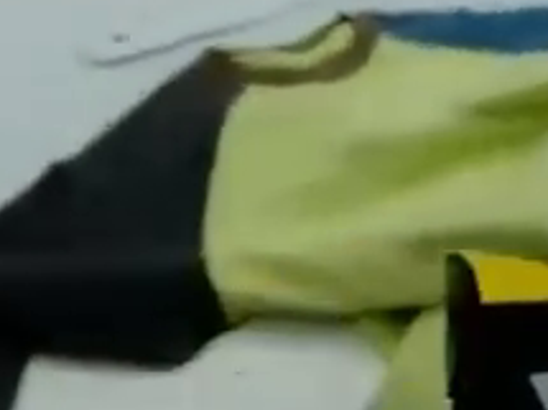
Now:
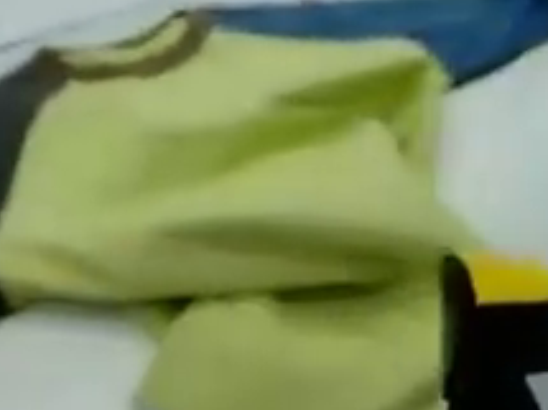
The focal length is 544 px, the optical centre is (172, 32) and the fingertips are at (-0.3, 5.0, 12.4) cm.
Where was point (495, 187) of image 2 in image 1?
out of view
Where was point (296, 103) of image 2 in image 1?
[480, 113]
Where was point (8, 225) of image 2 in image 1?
[213, 234]
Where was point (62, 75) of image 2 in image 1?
[238, 77]
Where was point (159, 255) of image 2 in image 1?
[375, 267]
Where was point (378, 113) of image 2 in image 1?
out of view
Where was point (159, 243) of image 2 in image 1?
[373, 254]
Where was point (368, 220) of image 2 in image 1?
out of view
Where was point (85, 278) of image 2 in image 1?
[304, 290]
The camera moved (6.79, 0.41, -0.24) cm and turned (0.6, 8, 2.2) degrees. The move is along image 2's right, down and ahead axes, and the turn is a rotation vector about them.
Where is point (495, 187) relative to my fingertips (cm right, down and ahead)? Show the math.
Same point in image 1: out of view, so can't triangulate
Depth by eye ≈ 24.4 cm
Right of the camera ≈ 17.2 cm
Down from the camera ≈ 8.3 cm
Offset = (right, down, depth) − fingertips = (17.2, 8.3, 24.4) − (-0.3, 5.0, 12.4) = (17.5, 3.3, 12.0) cm
Between the fingers? no
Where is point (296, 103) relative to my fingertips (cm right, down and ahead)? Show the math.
Same point in image 1: (480, 113)
Lens distortion: too large to triangulate
Depth by eye ≈ 27.9 cm
Right of the camera ≈ 6.5 cm
Down from the camera ≈ 3.7 cm
Offset = (right, down, depth) − fingertips = (6.5, 3.7, 27.9) − (-0.3, 5.0, 12.4) = (6.8, -1.3, 15.5) cm
Between the fingers? no
